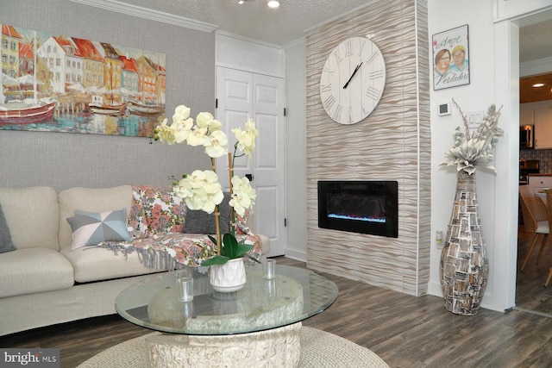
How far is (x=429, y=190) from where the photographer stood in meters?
3.41

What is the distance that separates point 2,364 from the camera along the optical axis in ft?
5.92

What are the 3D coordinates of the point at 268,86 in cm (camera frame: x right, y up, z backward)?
(-9, 122, -483)

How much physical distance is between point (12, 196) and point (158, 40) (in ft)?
6.63

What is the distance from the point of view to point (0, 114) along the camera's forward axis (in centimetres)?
310

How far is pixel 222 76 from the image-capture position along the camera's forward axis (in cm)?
442

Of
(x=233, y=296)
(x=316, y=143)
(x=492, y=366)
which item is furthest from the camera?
(x=316, y=143)

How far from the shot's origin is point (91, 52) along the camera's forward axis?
138 inches

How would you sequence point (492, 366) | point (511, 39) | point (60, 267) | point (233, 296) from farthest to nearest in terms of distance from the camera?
point (511, 39) → point (60, 267) → point (492, 366) → point (233, 296)

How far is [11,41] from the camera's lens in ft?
10.3

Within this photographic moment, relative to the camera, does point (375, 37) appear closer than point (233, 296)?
No

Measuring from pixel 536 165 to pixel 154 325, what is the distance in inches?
345

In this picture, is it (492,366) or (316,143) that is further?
(316,143)

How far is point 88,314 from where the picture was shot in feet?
8.53

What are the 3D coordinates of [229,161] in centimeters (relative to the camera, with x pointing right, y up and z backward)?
(-22, 11, -186)

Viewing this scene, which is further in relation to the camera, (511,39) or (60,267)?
(511,39)

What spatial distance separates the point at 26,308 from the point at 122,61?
2337 mm

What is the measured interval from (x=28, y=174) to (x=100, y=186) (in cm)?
57

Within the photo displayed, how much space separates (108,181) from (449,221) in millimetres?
3083

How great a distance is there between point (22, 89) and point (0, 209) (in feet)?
3.47

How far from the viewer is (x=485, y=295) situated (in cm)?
303

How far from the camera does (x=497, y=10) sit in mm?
2934

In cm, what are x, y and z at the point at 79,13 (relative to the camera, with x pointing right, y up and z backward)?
(-177, 154, -348)
